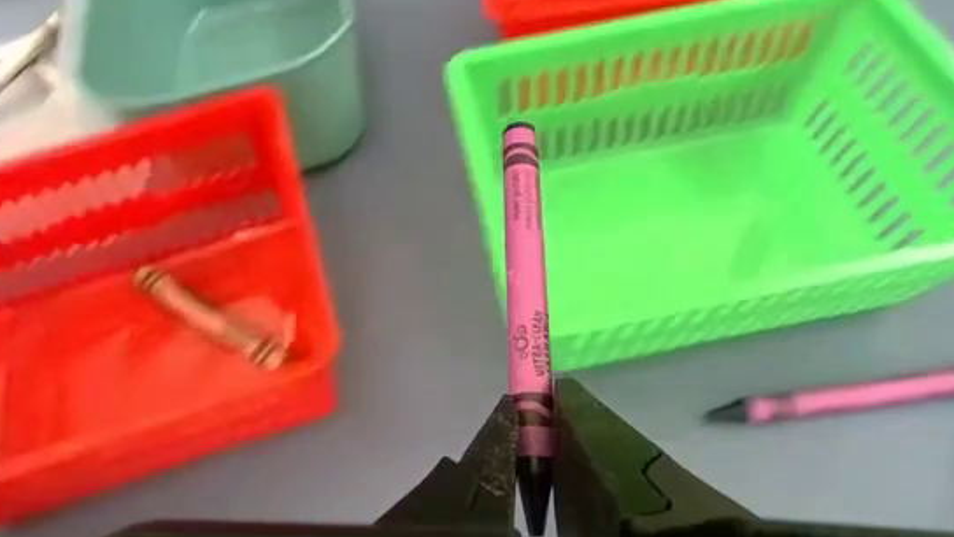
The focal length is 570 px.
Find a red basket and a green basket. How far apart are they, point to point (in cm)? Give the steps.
Red basket: pixel (62, 393), depth ≈ 20.5 cm
Green basket: pixel (776, 139), depth ≈ 22.9 cm
Difference across the image ≈ 29.1 cm
Depth difference = 22.9 - 20.5 = 2.4 cm
Total distance = √(difference across the image² + depth difference²) = √(29.1² + 2.4²) = 29.2 cm
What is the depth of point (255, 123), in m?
0.20
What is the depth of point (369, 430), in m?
0.19
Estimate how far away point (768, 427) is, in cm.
17.9
